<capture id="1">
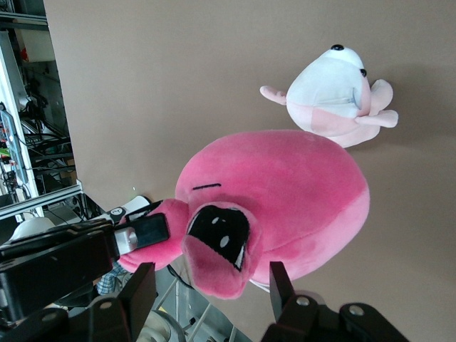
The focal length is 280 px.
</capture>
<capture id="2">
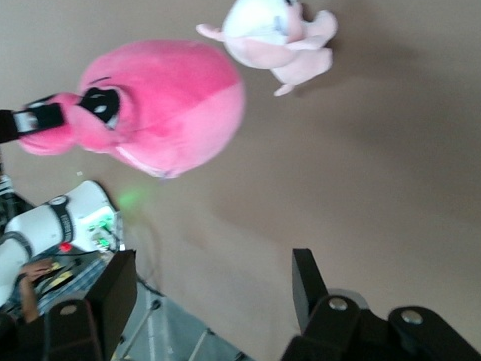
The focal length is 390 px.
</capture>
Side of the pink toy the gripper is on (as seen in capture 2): right
